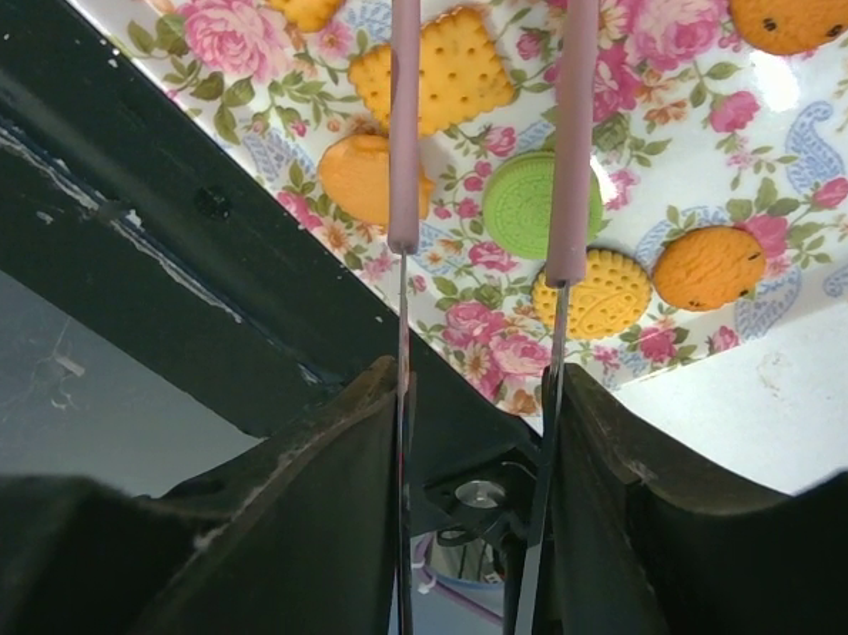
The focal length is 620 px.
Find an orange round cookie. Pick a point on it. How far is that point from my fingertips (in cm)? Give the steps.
Where the fingertips would meet: at (476, 368), depth: about 14.9 cm
Orange round cookie: at (709, 271), depth: about 24.3 cm
Forward = object depth - fingertip depth = 24.3 - 14.9 = 9.4 cm
Right of the fingertips: about 9.0 cm
Down from the fingertips: about -2.6 cm
Distance = sqrt(forward^2 + right^2 + down^2) = sqrt(9.4^2 + 9.0^2 + (-2.6)^2) = 13.3 cm
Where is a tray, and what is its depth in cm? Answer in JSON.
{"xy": [823, 147], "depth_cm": 21.4}
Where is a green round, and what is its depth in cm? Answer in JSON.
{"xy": [516, 208], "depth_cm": 22.7}
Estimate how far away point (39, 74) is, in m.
0.215
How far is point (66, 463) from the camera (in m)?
0.381
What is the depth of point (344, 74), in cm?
20.6
